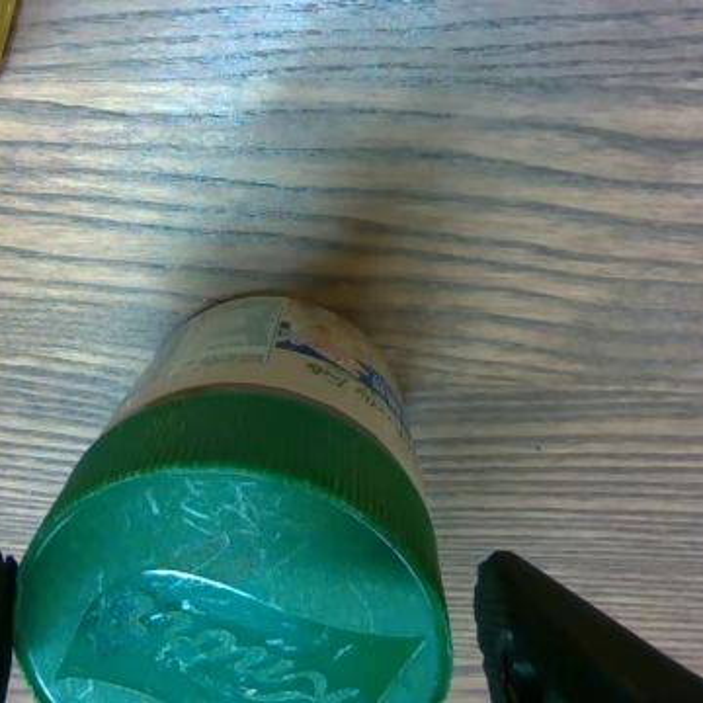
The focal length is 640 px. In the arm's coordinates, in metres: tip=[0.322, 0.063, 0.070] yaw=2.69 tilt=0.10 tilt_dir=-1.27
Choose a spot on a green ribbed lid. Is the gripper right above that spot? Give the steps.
Green ribbed lid: pixel (229, 575)
Where the gripper would land: (258, 581)
Error right in the picture ≈ -0.003 m
Error up in the picture ≈ 0.010 m
Picture right, in the arm's axes = (cos(yaw), sin(yaw)) = (cos(2.69), sin(2.69)) = (-0.900, 0.436)
Picture up, in the arm's axes = (-sin(yaw), cos(yaw)) = (-0.436, -0.900)
Move = error right × picture right + error up × picture up = -0.003 × (-0.900, 0.436) + 0.010 × (-0.436, -0.900) = (-0.002, -0.010) m
Target = tip + move = (0.322, 0.063) + (-0.002, -0.010) = (0.320, 0.053) m
Length of the move = √((-0.002)² + (-0.010)²) = 0.010 m
Lined up (within 0.02 m)? 0.010 < 0.02, so yes
